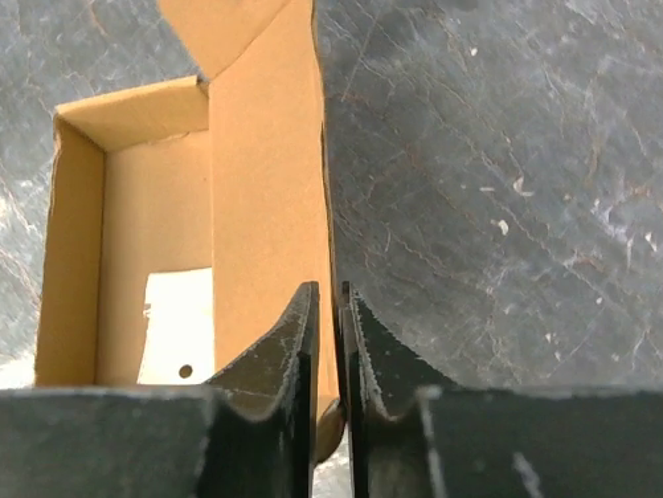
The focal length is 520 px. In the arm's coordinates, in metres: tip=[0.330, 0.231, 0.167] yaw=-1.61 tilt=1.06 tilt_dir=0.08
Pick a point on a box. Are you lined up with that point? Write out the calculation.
Box: pixel (184, 174)
Spot straight below the gripper: (384, 306)
Gap right in the picture: about -0.122 m
Gap up in the picture: about 0.082 m
Picture right, in the arm's axes = (cos(yaw), sin(yaw)) = (cos(-1.61), sin(-1.61)) = (-0.039, -0.999)
Picture up, in the arm's axes = (-sin(yaw), cos(yaw)) = (0.999, -0.039)
Move = gap right * picture right + gap up * picture up = -0.122 * (-0.039, -0.999) + 0.082 * (0.999, -0.039) = (0.087, 0.119) m
Target = tip + move = (0.330, 0.231) + (0.087, 0.119) = (0.417, 0.350) m
Distance to move = sqrt(0.087^2 + 0.119^2) = 0.147 m
Lined up (within 0.02 m)? 0.147 >= 0.02, so no
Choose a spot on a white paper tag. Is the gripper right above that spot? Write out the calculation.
White paper tag: pixel (177, 356)
Spot straight below the gripper: (384, 306)
Gap right in the picture: about -0.113 m
Gap up in the picture: about -0.028 m
Picture right, in the arm's axes = (cos(yaw), sin(yaw)) = (cos(-1.61), sin(-1.61)) = (-0.039, -0.999)
Picture up, in the arm's axes = (-sin(yaw), cos(yaw)) = (0.999, -0.039)
Move = gap right * picture right + gap up * picture up = -0.113 * (-0.039, -0.999) + (-0.028) * (0.999, -0.039) = (-0.024, 0.114) m
Target = tip + move = (0.330, 0.231) + (-0.024, 0.114) = (0.306, 0.345) m
Distance to move = sqrt((-0.024)^2 + 0.114^2) = 0.116 m
Lined up (within 0.02 m)? 0.116 >= 0.02, so no
